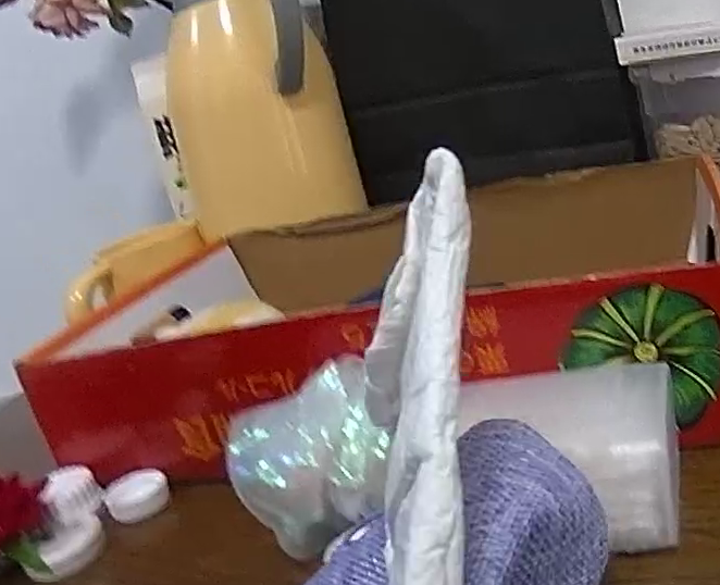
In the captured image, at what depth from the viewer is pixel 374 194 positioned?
74.8 centimetres

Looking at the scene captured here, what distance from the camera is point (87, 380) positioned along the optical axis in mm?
354

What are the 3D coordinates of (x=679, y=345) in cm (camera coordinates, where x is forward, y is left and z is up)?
(26.1, -10.9, -1.6)

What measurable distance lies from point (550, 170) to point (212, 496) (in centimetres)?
44.4

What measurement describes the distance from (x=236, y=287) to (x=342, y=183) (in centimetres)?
14.3

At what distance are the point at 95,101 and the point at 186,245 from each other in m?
0.438

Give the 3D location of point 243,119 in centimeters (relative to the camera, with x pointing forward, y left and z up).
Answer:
(61.4, 9.1, 13.5)

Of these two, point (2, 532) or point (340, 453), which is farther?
point (2, 532)

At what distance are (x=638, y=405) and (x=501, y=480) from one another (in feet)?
0.332

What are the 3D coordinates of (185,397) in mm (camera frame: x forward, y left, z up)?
(338, 75, -43)

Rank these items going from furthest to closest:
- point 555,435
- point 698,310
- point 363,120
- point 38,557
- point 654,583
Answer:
point 363,120, point 38,557, point 698,310, point 555,435, point 654,583

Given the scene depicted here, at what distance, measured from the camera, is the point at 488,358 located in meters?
0.287

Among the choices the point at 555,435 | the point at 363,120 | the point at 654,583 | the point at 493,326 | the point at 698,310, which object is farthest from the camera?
the point at 363,120

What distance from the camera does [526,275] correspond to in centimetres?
50.7

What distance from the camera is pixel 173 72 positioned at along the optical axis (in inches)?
25.08

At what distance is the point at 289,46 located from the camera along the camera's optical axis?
0.581 metres

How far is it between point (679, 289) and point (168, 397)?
213 mm

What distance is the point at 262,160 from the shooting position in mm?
622

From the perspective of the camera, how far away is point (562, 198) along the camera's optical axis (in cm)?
48.3

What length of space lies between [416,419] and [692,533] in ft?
0.507

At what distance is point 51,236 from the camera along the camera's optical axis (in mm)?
1091

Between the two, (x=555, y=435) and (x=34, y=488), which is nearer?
(x=555, y=435)

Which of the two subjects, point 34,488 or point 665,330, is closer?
point 665,330
